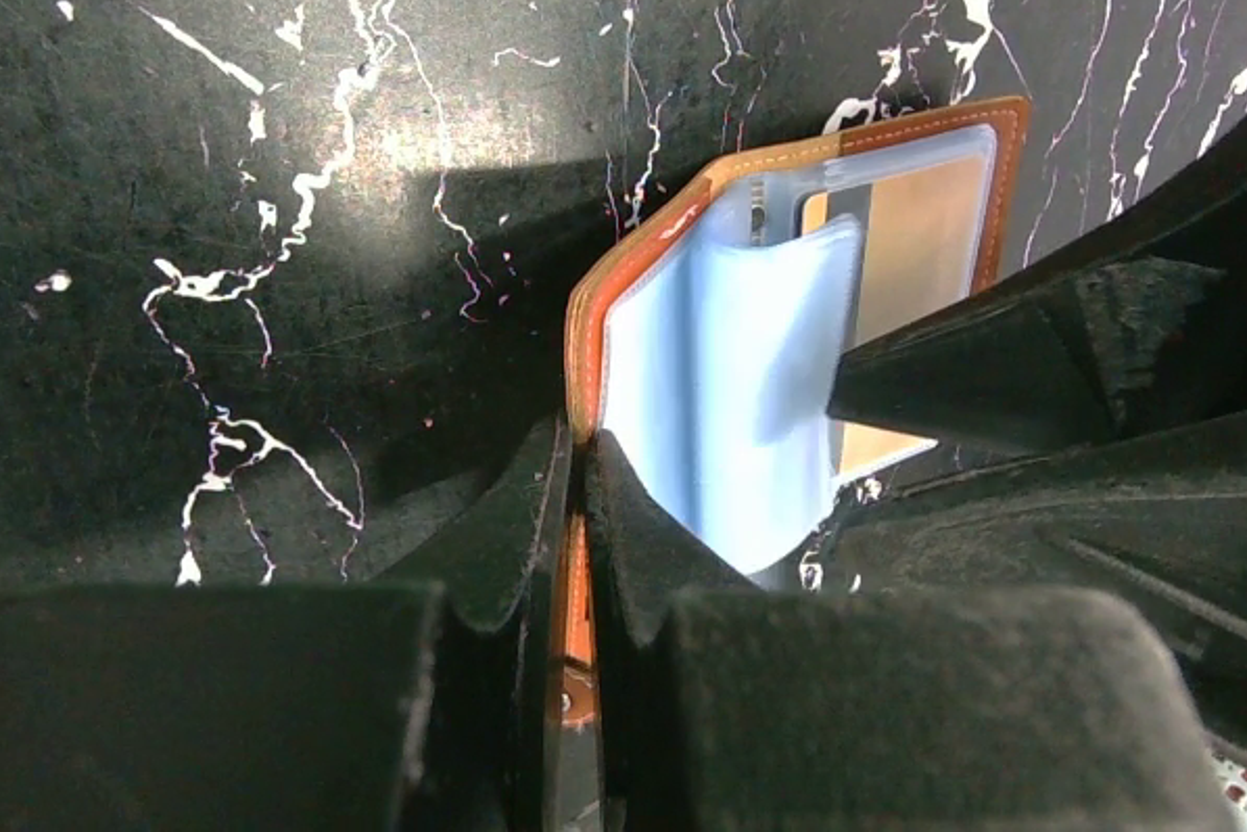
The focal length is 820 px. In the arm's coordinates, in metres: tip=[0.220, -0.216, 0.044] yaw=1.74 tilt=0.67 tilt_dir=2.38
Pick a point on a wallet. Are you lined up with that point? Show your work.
Wallet: at (798, 251)
Where the gripper would land if lowered vertically: (504, 370)
Error right in the image ≈ 0.057 m
Error up in the image ≈ 0.023 m
Image right, in the arm's axes = (cos(yaw), sin(yaw)) = (cos(1.74), sin(1.74)) = (-0.168, 0.986)
Image up, in the arm's axes = (-sin(yaw), cos(yaw)) = (-0.986, -0.168)
Move = error right × image right + error up × image up = 0.057 × (-0.168, 0.986) + 0.023 × (-0.986, -0.168) = (-0.032, 0.052) m
New position = tip + move = (0.220, -0.216) + (-0.032, 0.052) = (0.188, -0.164) m
Length of the move = √((-0.032)² + 0.052²) = 0.061 m
Lined up (within 0.02 m)? 0.061 ≥ 0.02, so no
